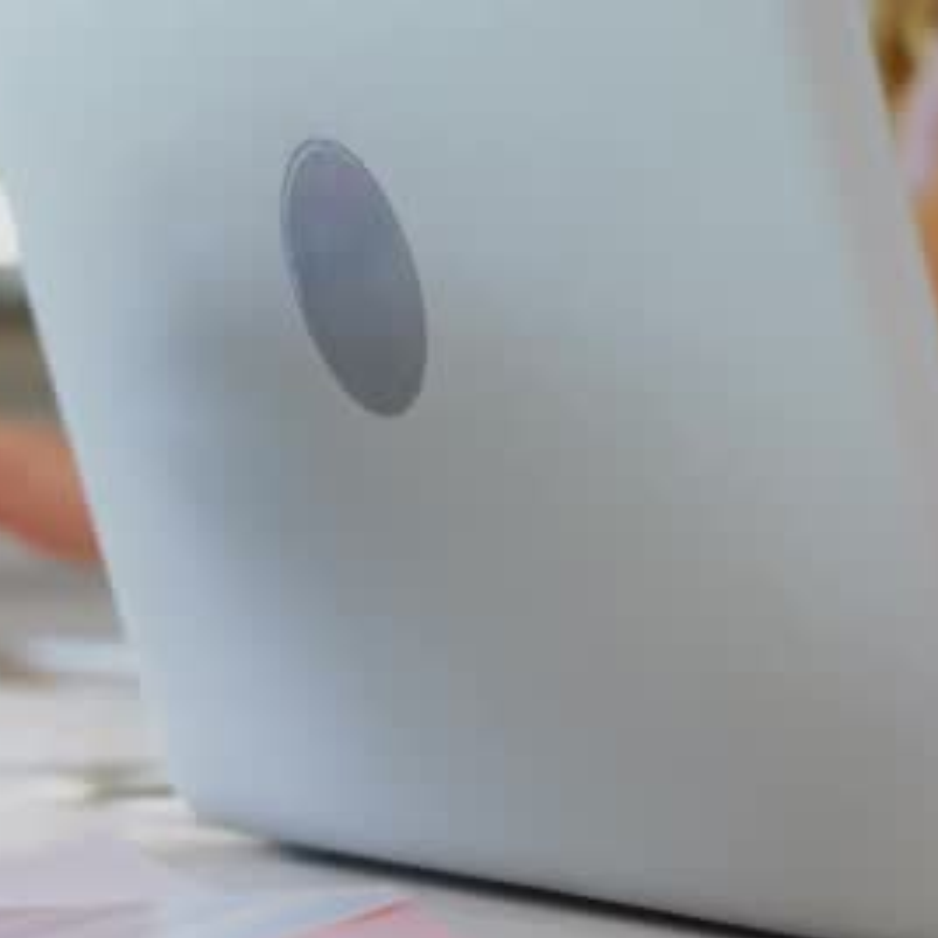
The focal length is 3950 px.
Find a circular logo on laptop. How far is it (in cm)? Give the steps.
Location: (355, 278)
Edges: (313, 141), (397, 414)
Span in pixels = √((397 − 313)² + (414 − 141)²) = 286 px
True span ≈ 5.8 cm
Depth = focal length × true span / span in pixels = 3950 × 5.8 / 286 = 80.1 cm
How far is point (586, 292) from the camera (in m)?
0.732
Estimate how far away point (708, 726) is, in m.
0.743
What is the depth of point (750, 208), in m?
0.680
